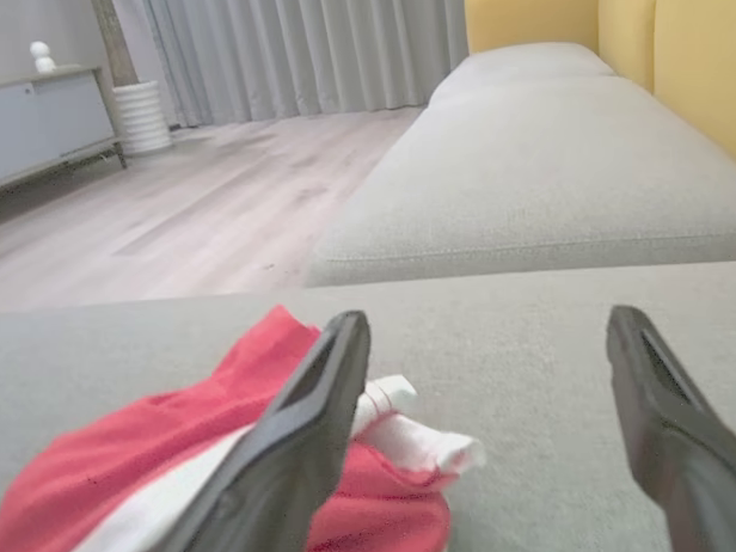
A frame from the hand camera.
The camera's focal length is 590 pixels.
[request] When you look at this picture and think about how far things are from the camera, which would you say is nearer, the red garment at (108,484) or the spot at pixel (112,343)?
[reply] red garment at (108,484)
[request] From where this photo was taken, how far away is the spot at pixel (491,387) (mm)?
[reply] 301
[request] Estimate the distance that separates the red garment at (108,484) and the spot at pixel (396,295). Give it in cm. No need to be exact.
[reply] 26
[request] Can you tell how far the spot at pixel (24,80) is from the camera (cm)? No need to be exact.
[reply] 264
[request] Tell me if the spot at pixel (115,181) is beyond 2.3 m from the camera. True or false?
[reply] True
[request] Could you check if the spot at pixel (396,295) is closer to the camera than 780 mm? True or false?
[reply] True
